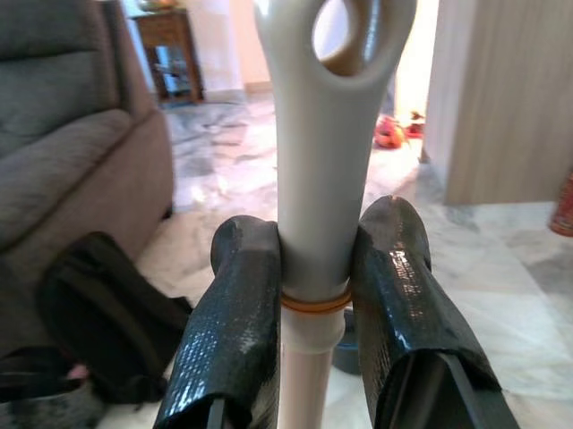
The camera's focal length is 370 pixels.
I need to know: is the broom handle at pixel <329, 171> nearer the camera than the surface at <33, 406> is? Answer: Yes.
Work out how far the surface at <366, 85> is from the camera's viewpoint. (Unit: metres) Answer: 0.066 m.
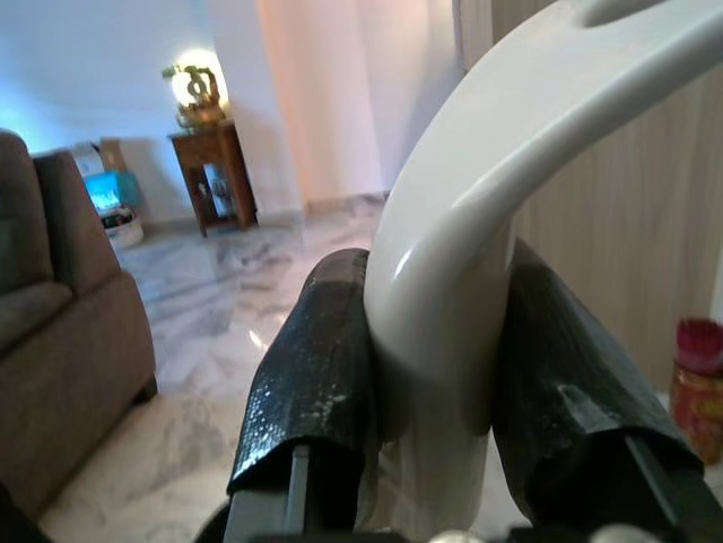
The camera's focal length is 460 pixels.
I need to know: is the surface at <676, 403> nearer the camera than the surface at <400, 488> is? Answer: No.
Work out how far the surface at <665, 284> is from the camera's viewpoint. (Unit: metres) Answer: 1.023 m.
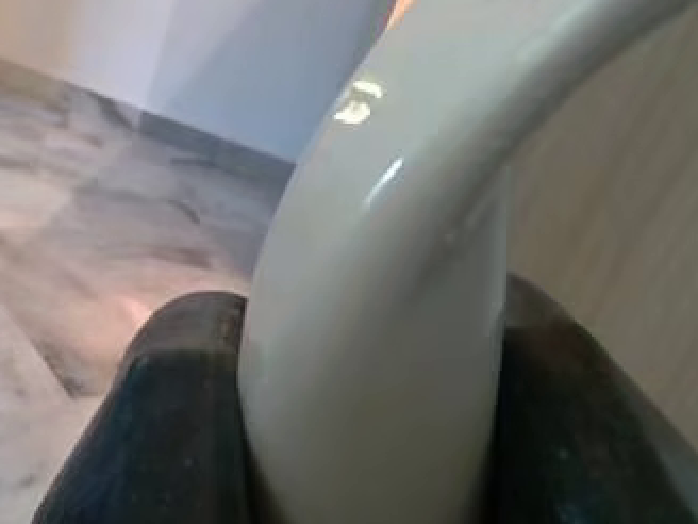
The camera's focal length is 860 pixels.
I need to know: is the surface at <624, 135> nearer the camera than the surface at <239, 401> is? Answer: No.
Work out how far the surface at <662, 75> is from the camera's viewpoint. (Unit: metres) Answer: 0.807 m.
